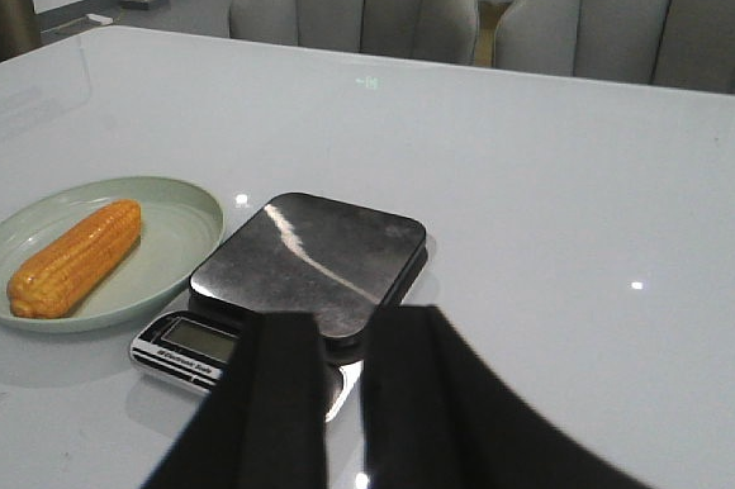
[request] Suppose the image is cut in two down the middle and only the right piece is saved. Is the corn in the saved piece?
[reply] no
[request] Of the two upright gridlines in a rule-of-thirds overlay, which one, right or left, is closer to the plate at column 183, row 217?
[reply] left
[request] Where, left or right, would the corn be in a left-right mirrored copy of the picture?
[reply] right
